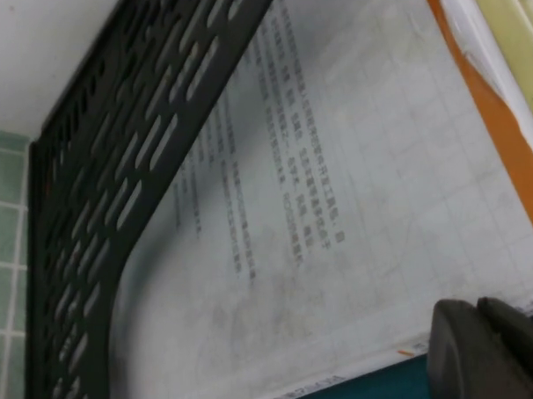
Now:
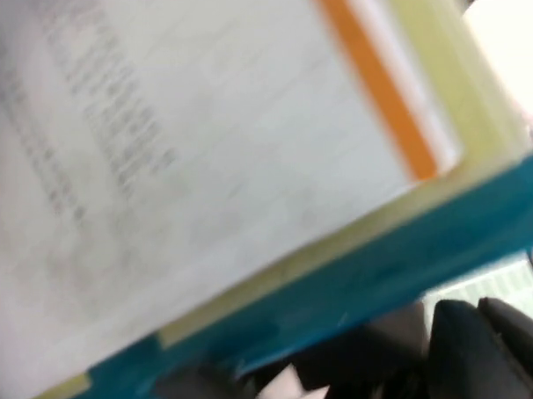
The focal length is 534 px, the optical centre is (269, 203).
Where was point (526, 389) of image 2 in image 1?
on the gripper
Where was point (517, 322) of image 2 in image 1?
on the gripper
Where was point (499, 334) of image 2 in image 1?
on the gripper
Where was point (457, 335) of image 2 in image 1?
on the gripper
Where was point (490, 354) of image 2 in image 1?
on the gripper
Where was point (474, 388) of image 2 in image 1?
on the gripper
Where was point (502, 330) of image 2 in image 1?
on the gripper
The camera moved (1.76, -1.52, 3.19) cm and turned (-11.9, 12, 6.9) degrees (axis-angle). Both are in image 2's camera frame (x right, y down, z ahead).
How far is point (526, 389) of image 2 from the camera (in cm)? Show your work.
In image 1: it moves with the camera, so can't triangulate
Estimated depth ≈ 8.0 cm
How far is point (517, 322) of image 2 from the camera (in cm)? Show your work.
In image 1: it moves with the camera, so can't triangulate
Estimated depth ≈ 10.1 cm
